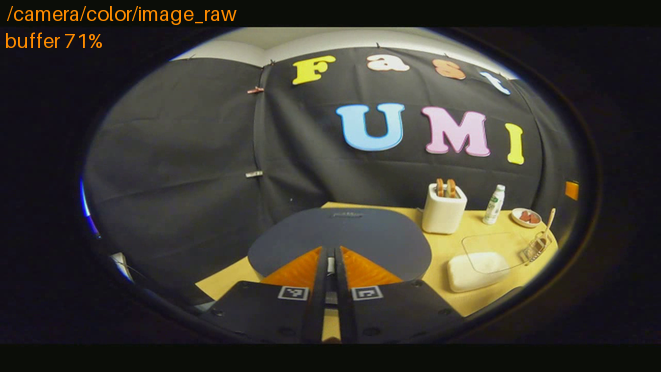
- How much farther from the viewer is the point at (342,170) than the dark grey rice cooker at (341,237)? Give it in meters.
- 0.646 m
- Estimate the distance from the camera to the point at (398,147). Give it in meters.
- 0.712 m
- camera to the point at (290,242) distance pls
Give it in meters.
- 0.179 m
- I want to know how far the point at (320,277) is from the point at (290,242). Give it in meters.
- 0.101 m
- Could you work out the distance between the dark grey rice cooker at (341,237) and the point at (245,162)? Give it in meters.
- 0.883 m
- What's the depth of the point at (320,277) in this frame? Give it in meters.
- 0.088 m
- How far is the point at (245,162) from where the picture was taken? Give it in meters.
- 0.867 m
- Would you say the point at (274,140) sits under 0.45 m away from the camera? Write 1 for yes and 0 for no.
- 0
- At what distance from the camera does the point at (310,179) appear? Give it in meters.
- 0.904 m
